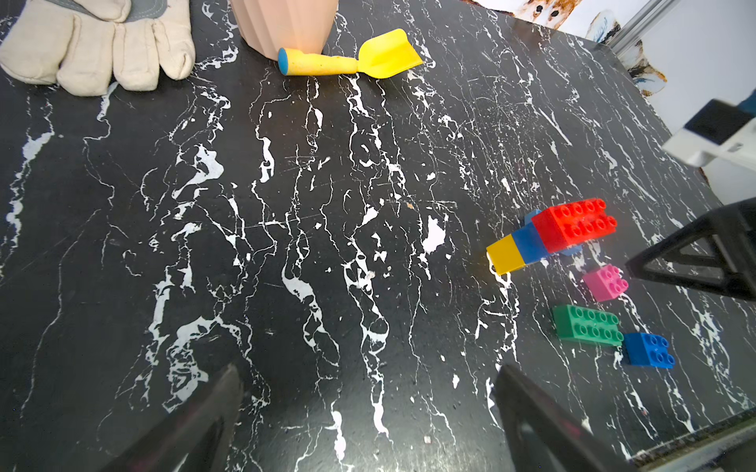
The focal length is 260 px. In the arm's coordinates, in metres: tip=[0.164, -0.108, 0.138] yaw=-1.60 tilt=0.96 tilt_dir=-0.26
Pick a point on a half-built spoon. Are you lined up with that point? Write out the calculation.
Half-built spoon: pixel (547, 237)
Spot straight below the gripper: (319, 374)
Offset right in the picture ≈ 0.168 m
Offset up in the picture ≈ 0.094 m
Picture right, in the arm's axes = (cos(yaw), sin(yaw)) = (cos(-1.60), sin(-1.60)) = (-0.029, -1.000)
Picture up, in the arm's axes = (-sin(yaw), cos(yaw)) = (1.000, -0.029)
Move = offset right * picture right + offset up * picture up = 0.168 * (-0.029, -1.000) + 0.094 * (1.000, -0.029) = (0.089, -0.171) m
New position = tip + move = (0.164, -0.108) + (0.089, -0.171) = (0.253, -0.279) m
Length of the move = sqrt(0.089^2 + (-0.171)^2) = 0.193 m
Lined up (within 0.02 m)? 0.193 >= 0.02, so no
